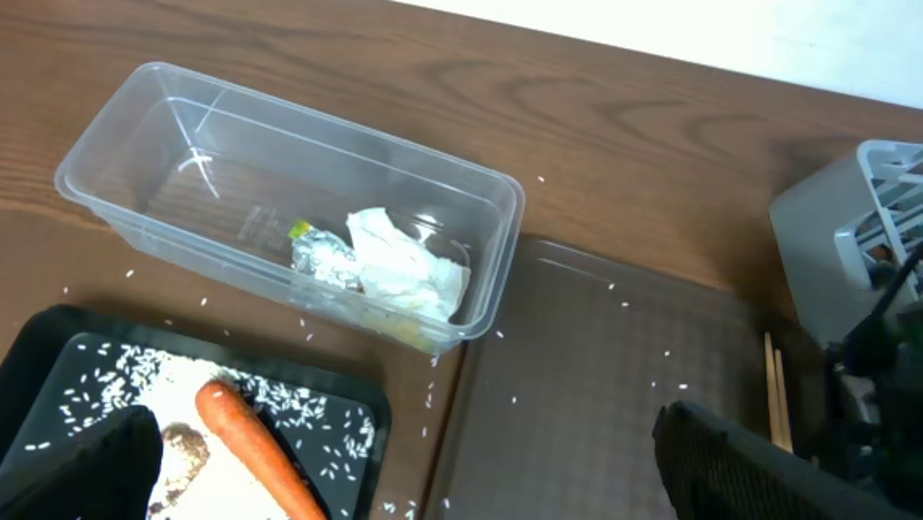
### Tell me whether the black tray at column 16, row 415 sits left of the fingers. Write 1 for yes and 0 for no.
1

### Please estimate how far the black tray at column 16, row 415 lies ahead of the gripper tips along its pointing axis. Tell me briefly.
Roughly 20.8 centimetres ahead of the tips.

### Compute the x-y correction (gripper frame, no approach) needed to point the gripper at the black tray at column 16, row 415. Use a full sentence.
It's 28.2 centimetres to the left and 20.1 centimetres down in the gripper's frame.

